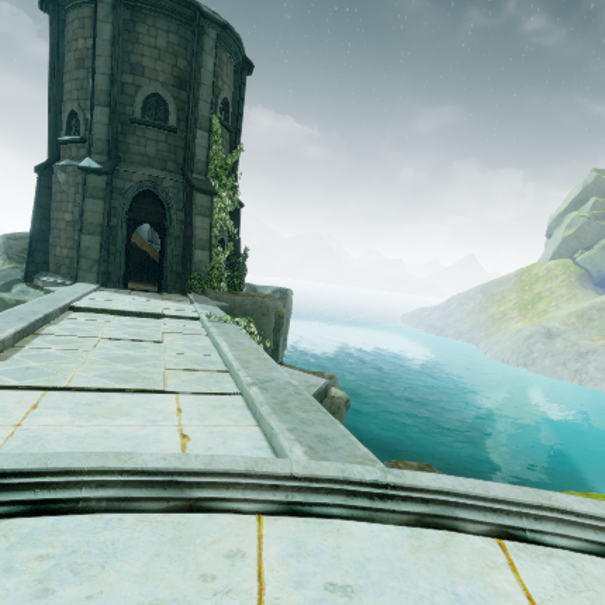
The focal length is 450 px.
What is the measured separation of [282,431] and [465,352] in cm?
5619

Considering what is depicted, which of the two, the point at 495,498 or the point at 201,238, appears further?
the point at 201,238

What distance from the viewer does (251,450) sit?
377cm

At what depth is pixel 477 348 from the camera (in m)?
54.0

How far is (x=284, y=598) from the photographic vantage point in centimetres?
193

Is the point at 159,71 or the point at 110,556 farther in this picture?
the point at 159,71

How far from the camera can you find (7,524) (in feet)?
7.56

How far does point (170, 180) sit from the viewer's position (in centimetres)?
1673

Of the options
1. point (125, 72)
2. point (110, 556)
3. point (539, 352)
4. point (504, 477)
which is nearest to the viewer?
point (110, 556)

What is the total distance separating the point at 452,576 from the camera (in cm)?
221

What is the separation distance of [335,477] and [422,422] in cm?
3828

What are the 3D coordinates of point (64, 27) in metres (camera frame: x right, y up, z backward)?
(-8.36, 9.55, -17.51)

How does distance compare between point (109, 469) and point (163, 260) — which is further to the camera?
point (163, 260)

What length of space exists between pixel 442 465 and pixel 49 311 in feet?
100

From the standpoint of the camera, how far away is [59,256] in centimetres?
1702

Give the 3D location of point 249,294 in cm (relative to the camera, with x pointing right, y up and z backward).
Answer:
(-189, 19, -1667)

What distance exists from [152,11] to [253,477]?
17.8 meters

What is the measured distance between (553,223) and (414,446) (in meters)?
47.5

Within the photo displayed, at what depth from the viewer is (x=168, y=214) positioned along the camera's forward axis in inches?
668

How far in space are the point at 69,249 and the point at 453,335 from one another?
52.8 meters

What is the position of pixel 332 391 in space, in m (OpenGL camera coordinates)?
(1.51, -4.42, -21.45)

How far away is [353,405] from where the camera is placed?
38868mm

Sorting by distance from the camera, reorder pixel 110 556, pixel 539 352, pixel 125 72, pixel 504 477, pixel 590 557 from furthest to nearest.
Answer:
pixel 539 352 → pixel 504 477 → pixel 125 72 → pixel 590 557 → pixel 110 556
